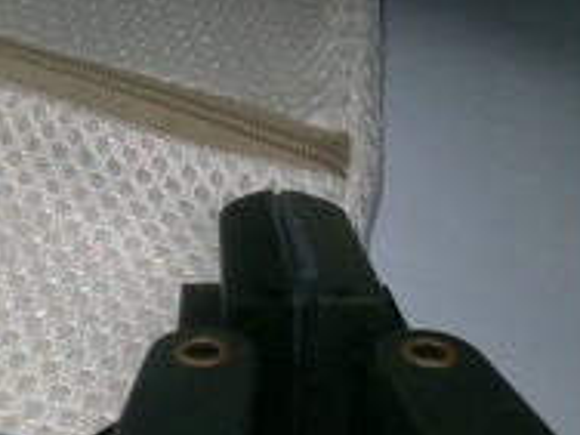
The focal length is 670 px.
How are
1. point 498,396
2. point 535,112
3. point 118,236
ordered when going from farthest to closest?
point 535,112 > point 118,236 > point 498,396

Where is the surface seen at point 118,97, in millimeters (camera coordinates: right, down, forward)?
(-31, -22, 121)

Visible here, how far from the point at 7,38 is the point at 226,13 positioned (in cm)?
4.5

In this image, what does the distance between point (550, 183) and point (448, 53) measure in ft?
0.12

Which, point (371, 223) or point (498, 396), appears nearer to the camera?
point (498, 396)

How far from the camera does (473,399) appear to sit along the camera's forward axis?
0.216 feet

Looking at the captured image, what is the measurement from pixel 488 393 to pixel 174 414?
0.03m

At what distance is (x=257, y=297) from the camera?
0.08m

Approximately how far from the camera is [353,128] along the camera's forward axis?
0.13m

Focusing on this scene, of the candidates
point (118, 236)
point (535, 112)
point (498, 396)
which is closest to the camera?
point (498, 396)

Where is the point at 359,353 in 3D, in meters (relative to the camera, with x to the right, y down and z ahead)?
(0.008, 0.016, 0.077)

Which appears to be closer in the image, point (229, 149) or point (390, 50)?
point (229, 149)

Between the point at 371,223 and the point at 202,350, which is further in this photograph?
the point at 371,223

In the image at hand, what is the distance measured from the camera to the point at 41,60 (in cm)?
12.4

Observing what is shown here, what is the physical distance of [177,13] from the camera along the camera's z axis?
0.465 feet

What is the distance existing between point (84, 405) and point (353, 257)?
0.04 meters

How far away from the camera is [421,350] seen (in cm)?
7.4

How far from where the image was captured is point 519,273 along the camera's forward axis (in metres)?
0.12

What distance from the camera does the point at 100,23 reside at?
0.454 feet

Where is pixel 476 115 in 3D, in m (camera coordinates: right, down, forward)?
(0.037, -0.020, 0.142)

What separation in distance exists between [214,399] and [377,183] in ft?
0.24

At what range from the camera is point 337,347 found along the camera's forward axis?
0.08 m

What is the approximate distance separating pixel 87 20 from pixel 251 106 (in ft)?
0.14
